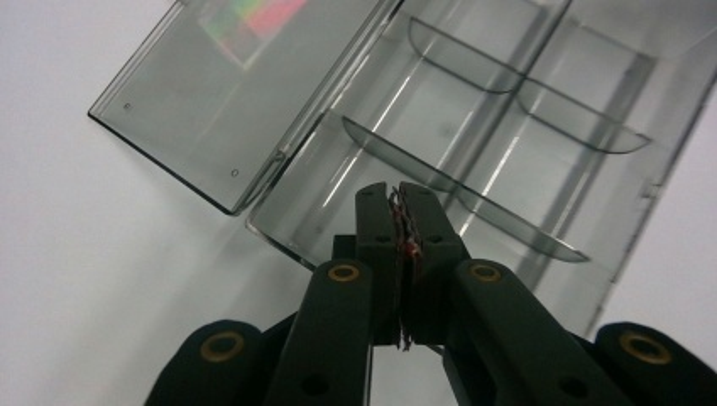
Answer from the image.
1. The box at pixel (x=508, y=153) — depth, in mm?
It's roughly 181 mm from the lens.
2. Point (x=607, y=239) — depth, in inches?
It's about 7 in away.
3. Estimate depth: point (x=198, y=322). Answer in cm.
About 17 cm from the camera.
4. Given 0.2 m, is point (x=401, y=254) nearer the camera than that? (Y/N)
Y
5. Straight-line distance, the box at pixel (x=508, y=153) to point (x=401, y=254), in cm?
It's about 12 cm.
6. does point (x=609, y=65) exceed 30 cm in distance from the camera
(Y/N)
N
